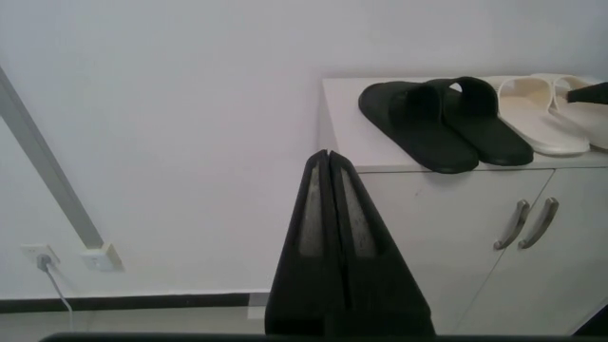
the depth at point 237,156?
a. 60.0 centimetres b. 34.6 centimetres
a.
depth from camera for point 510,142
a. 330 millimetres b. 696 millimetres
a.
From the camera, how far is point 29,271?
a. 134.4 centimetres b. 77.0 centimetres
b.
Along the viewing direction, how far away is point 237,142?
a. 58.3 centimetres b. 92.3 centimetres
a.
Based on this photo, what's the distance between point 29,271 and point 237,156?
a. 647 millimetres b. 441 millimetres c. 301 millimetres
a.
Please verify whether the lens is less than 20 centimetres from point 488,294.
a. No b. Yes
a.
